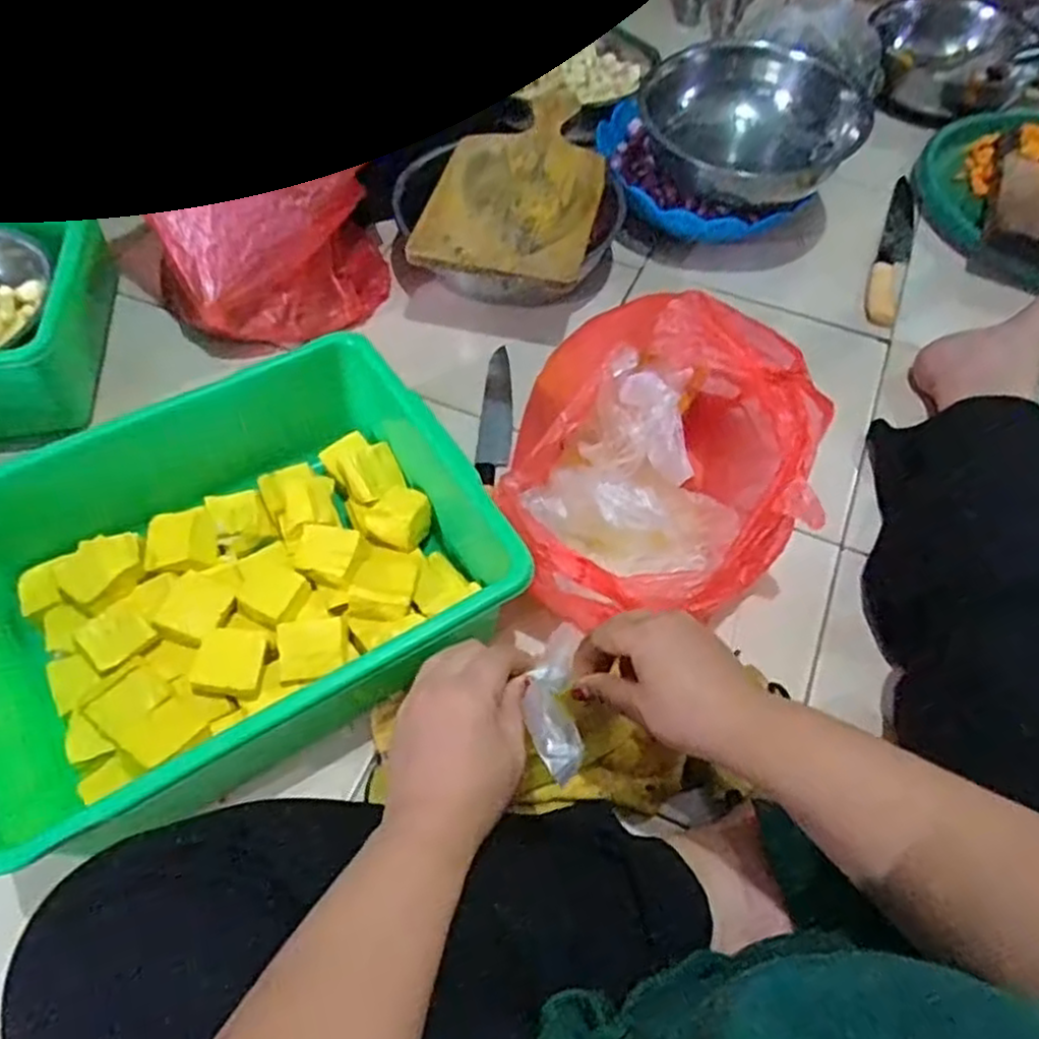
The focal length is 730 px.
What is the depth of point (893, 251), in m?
0.890
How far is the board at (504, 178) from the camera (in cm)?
82.6
